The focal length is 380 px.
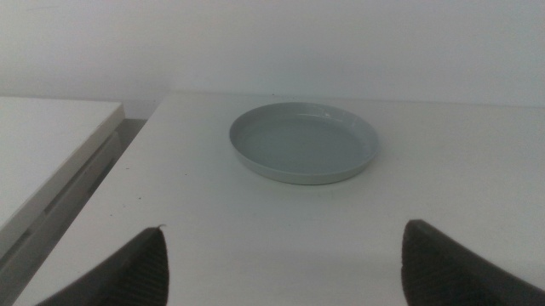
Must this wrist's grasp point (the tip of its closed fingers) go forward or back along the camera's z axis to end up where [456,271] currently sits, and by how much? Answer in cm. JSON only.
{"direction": "back", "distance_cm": 3.1}

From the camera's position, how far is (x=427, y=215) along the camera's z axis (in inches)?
14.74

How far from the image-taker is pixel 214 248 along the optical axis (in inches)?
12.99

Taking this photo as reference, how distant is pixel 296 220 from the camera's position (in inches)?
14.34

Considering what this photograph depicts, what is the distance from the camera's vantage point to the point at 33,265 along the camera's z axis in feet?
1.26

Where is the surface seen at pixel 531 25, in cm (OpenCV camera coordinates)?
(36.1, -18.3, 54.6)

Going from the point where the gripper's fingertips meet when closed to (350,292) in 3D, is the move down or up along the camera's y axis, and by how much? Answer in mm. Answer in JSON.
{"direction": "down", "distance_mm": 77}

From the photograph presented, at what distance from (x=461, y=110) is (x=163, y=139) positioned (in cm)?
43.8

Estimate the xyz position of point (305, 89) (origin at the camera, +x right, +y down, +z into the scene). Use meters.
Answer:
(0.045, -0.104, 0.612)

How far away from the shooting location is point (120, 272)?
0.289 feet

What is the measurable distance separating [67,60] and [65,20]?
0.06 m

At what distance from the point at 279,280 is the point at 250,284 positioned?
0.02 metres

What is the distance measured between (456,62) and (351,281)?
0.42m

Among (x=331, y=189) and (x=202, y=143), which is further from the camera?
(x=202, y=143)

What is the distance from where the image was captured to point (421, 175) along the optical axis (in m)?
0.43

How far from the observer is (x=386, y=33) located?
0.56m

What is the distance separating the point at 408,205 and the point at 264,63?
0.32 m

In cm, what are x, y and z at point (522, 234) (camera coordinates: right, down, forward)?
(22.5, 7.3, 35.4)

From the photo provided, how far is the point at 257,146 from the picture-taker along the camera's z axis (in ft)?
1.55

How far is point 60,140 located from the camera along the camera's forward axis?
472 millimetres

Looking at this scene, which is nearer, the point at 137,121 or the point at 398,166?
the point at 398,166

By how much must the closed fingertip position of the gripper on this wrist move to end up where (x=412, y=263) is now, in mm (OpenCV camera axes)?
(35, 3, -9)

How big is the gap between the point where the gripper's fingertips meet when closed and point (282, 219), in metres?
0.25

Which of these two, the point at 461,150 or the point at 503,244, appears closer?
the point at 503,244

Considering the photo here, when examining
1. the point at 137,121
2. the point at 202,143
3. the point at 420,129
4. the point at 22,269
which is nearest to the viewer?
the point at 22,269

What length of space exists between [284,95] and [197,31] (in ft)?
0.54

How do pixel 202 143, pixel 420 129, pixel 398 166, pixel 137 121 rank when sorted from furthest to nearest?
pixel 137 121 > pixel 420 129 > pixel 202 143 > pixel 398 166
